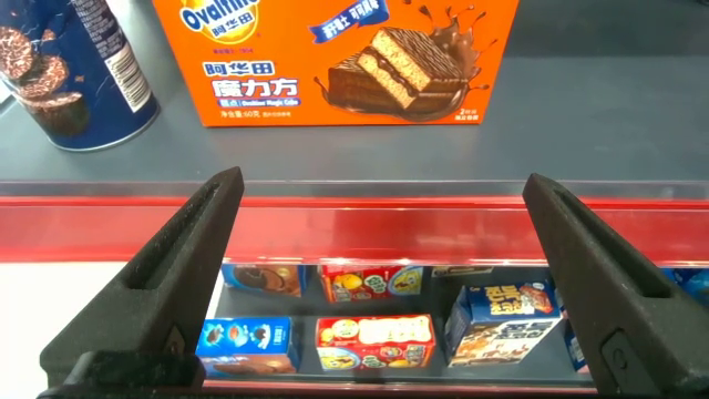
From the point at 312,186, how far is the point at 308,132 in cm?
~4.8 cm
At what distance from the camera does the point at 400,236 appear in cm?
~19.6 cm
How much larger is the depth of the point at 152,161 than that of the point at 67,356 in cm?
~14.6 cm
At what distance from the camera does the point at 336,195 appear in cm?
~19.7 cm
Estimate depth: the point at 308,132. Report lengths in cm.
~22.7 cm
